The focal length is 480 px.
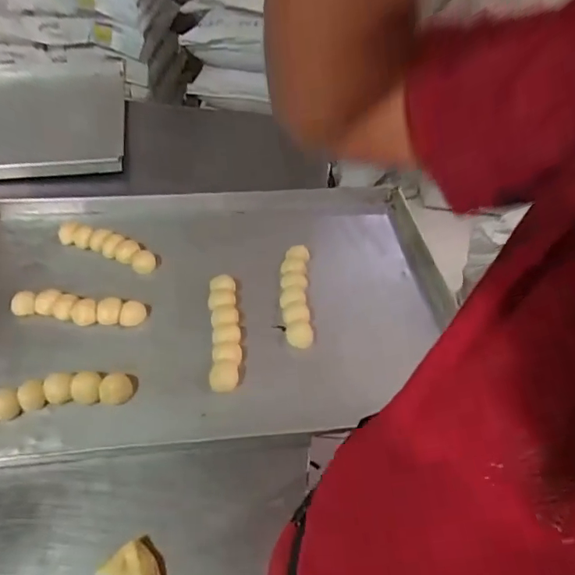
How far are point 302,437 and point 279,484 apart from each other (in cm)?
5.6

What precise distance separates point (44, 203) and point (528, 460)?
31.40 inches

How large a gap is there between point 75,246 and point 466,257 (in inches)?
23.27

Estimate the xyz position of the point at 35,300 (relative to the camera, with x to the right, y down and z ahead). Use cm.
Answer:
(-35.0, 1.8, 65.9)

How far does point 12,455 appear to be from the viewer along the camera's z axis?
0.525 m

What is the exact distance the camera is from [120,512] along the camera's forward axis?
1.641 ft

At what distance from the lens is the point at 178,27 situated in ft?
6.221

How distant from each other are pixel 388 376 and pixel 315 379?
0.313 feet

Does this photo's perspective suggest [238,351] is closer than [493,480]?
No

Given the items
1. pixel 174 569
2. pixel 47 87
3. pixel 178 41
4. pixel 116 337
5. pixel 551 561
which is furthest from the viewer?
pixel 178 41

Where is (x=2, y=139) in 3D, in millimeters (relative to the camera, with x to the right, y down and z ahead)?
(-709, -369, 1179)

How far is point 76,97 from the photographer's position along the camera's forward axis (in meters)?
1.103

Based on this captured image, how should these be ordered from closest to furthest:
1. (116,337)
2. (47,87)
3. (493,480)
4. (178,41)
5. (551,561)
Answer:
(551,561) → (493,480) → (116,337) → (47,87) → (178,41)

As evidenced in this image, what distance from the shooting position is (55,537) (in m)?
0.478

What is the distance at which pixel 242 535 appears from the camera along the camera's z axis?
488mm

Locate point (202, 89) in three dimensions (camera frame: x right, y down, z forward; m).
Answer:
(-0.315, -0.733, 1.773)

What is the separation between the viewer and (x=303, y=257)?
2.420ft

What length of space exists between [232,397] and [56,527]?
229mm

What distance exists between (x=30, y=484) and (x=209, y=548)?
0.685ft

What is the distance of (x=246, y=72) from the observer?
1747 millimetres

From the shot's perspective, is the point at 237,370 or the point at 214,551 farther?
the point at 237,370

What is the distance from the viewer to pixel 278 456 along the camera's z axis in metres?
0.538

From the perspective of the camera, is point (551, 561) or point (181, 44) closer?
point (551, 561)
